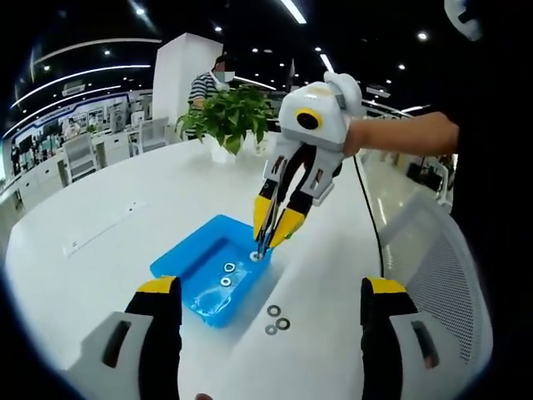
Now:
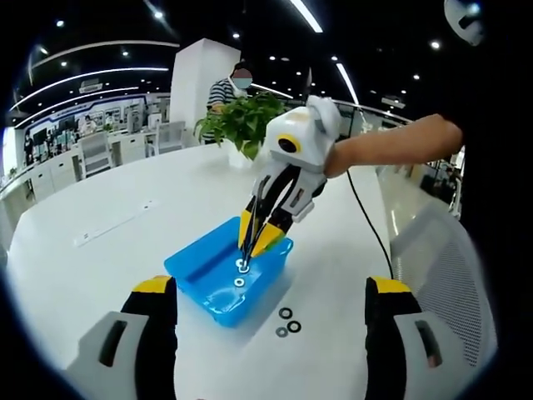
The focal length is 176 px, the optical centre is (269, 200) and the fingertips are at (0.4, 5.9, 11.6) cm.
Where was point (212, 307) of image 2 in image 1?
[199, 310]
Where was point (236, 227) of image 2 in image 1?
[220, 225]
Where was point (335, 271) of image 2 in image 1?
[324, 264]
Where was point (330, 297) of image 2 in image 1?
[319, 291]
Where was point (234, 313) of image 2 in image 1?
[222, 314]
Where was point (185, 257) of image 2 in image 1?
[170, 259]
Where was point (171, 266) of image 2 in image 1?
[158, 269]
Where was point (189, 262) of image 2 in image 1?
[175, 264]
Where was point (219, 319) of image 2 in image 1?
[208, 320]
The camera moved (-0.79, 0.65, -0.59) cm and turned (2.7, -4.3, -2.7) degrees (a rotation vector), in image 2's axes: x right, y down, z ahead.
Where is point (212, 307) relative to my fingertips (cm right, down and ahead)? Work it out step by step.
Match in image 1: (199, 310)
Lens distortion: too large to triangulate
Depth by eye ~ 15.8 cm
Right of the camera ~ -6.2 cm
Down from the camera ~ 11.6 cm
Offset = (right, down, depth) - fingertips = (-6.2, 11.6, 15.8) - (0.4, 5.9, 11.6) = (-6.6, 5.7, 4.2) cm
Between the fingers? no
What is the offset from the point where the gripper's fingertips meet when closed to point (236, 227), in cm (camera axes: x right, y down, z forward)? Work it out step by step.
Match in image 1: (220, 225)
Lens distortion: small
Corrected for the turn = (220, 225) rotated by (-2.7, 4.3, 2.7) degrees = (232, 231)
Shift in x = 232 - 236 = -4 px, too small to triangulate
Depth by eye ~ 32.4 cm
Right of the camera ~ -6.3 cm
Down from the camera ~ 4.9 cm
Offset = (right, down, depth) - fingertips = (-6.3, 4.9, 32.4) - (0.4, 5.9, 11.6) = (-6.7, -1.0, 20.8) cm
Between the fingers? no
